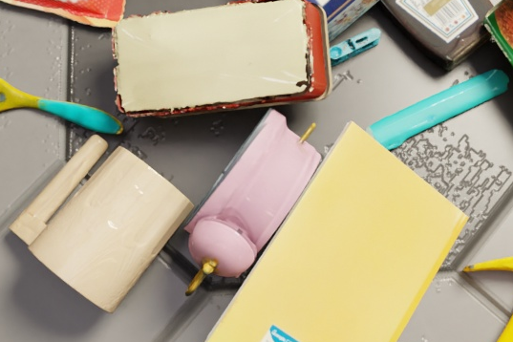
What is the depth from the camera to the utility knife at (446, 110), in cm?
77.9
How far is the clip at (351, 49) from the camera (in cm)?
78.9
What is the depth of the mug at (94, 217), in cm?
70.7
